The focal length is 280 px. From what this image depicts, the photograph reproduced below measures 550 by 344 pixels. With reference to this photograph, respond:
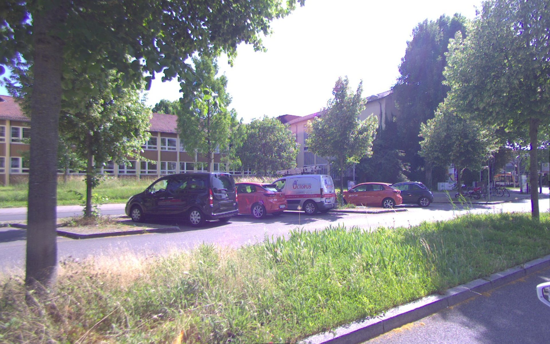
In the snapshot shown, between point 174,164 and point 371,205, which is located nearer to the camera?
point 371,205

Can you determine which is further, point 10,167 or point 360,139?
point 10,167

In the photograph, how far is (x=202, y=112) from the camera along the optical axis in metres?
4.58

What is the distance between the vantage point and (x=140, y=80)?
352cm

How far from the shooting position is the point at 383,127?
127 feet

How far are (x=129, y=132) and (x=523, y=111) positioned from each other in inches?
492

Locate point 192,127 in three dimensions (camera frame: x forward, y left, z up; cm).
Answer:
(2625, 788, 413)

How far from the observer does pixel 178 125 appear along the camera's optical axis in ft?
91.2

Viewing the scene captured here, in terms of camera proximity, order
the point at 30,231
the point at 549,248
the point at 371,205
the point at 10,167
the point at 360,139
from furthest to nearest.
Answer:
the point at 10,167 → the point at 371,205 → the point at 360,139 → the point at 30,231 → the point at 549,248

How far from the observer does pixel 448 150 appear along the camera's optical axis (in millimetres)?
20254

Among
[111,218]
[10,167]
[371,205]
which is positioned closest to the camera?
[111,218]

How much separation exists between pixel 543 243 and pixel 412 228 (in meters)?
2.28

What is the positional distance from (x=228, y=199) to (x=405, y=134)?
106ft

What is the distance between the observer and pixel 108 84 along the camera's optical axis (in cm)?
297

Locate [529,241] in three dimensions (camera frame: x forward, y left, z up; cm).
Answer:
(563, -504, -128)

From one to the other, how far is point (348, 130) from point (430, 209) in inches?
208

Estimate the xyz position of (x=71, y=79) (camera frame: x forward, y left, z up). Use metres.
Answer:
(3.19, 2.33, 1.02)

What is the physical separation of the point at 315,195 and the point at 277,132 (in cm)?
2564

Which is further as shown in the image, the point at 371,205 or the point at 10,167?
the point at 10,167

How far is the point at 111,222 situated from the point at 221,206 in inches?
132

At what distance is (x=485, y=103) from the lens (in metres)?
7.68

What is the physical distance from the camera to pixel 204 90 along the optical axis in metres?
3.15

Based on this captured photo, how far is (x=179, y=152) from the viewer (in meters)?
44.7
